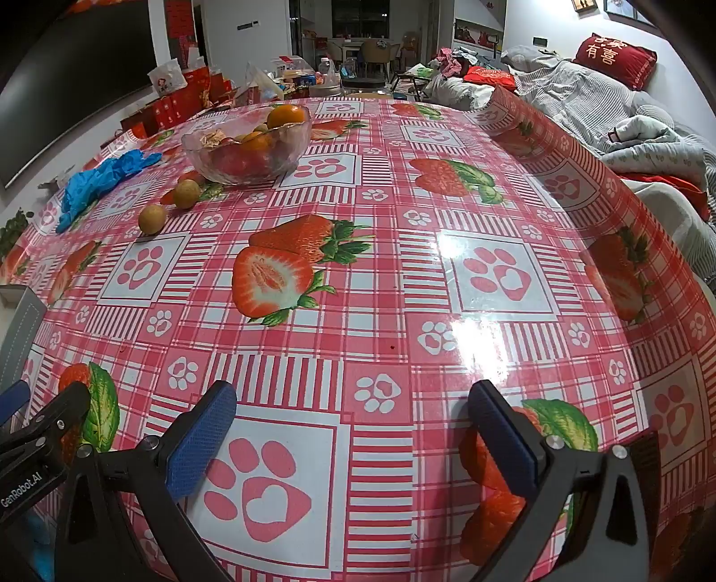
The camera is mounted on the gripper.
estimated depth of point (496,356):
0.122 meters.
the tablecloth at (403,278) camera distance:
0.152 meters.
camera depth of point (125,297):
0.148 meters.
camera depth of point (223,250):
0.168 meters.
